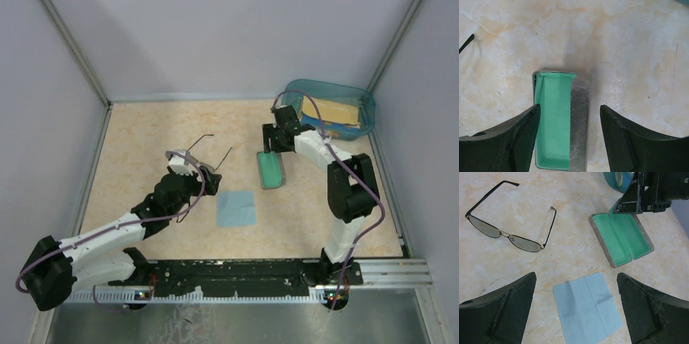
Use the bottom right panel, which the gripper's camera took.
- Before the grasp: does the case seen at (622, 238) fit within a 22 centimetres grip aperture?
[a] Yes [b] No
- [a] Yes
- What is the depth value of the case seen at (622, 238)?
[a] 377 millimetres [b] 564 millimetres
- [a] 377 millimetres
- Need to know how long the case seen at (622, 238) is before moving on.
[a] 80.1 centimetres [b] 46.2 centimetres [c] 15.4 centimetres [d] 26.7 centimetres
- [c] 15.4 centimetres
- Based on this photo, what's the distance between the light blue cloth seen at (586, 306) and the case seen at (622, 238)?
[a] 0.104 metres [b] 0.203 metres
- [b] 0.203 metres
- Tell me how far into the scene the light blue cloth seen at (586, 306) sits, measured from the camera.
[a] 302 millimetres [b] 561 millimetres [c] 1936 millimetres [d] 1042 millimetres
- [a] 302 millimetres
